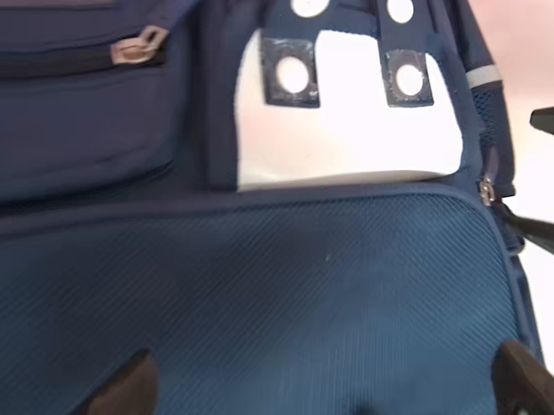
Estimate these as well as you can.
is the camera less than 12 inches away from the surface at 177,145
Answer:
Yes.
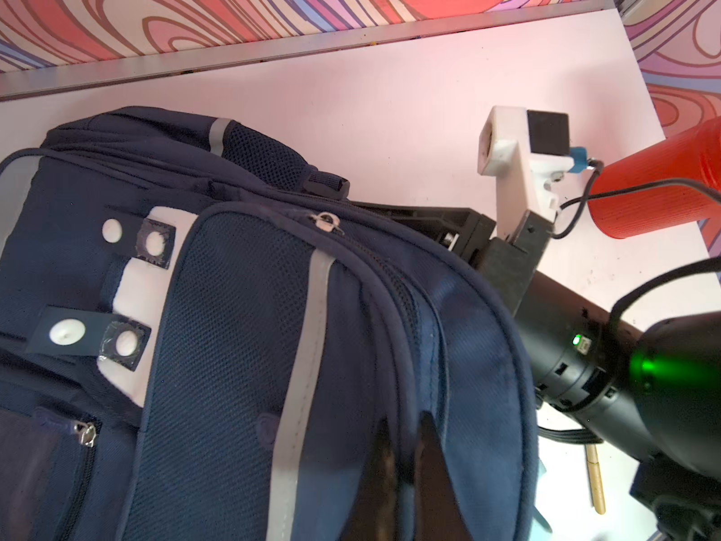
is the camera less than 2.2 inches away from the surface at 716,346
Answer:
No.
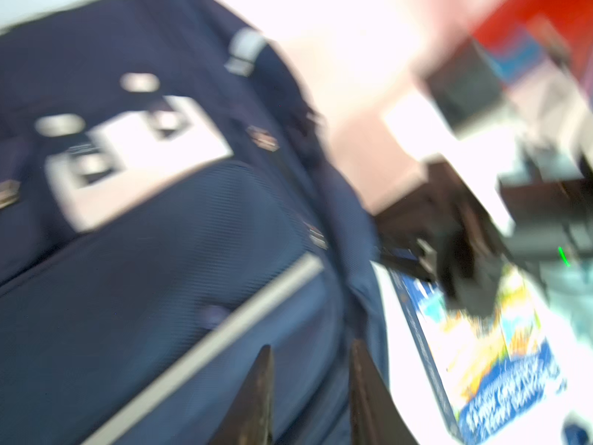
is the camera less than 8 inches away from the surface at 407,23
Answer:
No.
